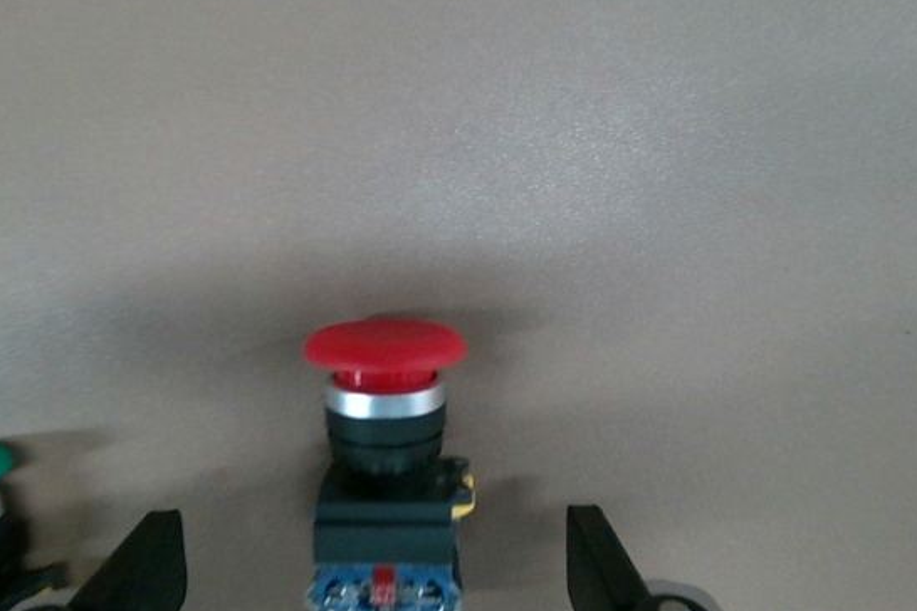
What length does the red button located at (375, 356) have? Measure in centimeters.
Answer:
Approximately 3.9 cm.
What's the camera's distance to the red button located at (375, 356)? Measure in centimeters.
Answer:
Approximately 15.8 cm.
